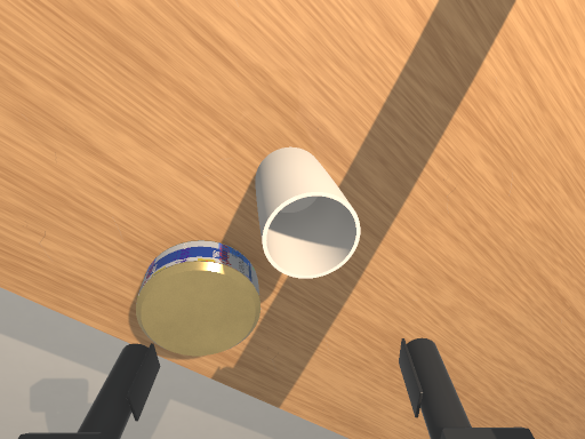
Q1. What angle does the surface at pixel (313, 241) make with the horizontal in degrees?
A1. 89

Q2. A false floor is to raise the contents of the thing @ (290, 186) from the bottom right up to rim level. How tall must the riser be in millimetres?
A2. 72

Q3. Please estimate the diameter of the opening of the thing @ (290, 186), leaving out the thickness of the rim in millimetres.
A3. 46

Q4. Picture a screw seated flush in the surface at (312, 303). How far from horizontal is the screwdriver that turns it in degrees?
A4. 90

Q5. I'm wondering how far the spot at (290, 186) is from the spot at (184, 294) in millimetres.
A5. 113

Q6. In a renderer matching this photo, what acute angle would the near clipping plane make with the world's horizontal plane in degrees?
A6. 29

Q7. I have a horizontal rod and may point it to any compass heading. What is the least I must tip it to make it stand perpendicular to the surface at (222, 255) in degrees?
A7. 0

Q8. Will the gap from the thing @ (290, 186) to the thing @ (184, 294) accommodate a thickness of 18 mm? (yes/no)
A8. yes

